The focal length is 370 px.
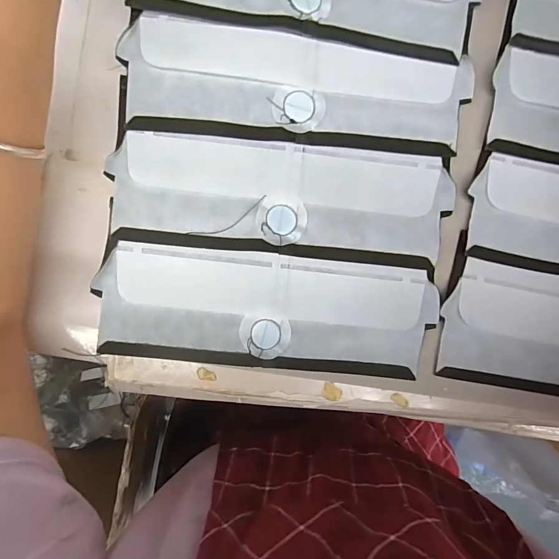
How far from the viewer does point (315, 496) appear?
233mm

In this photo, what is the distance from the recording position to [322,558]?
0.190 meters

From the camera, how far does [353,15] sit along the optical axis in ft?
0.889

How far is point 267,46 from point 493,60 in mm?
161

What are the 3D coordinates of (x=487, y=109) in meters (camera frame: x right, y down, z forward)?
(0.149, -0.121, 0.283)

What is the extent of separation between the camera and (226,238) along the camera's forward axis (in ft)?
0.847

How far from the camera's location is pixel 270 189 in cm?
26.4

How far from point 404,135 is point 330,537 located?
26.9 centimetres

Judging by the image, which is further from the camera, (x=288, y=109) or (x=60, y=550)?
(x=288, y=109)

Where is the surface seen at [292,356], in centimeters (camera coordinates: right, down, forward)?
(0.9, 5.7, 26.4)

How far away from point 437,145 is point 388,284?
0.106 m

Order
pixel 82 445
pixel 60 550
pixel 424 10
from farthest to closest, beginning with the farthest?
1. pixel 82 445
2. pixel 424 10
3. pixel 60 550

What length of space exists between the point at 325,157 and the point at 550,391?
0.810 ft

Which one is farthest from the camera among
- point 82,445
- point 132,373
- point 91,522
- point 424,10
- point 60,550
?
point 82,445

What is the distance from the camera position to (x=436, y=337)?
0.913 ft

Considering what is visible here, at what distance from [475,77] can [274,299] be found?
0.214 metres

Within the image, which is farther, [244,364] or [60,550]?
[244,364]

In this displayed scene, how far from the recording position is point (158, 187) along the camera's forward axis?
25.6cm

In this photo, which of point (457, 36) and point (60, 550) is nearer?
point (60, 550)

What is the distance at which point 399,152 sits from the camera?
278 millimetres

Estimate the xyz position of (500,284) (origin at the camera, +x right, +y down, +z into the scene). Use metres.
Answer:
(0.165, 0.005, 0.284)

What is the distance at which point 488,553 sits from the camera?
0.691 feet

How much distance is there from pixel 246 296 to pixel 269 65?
16.0cm
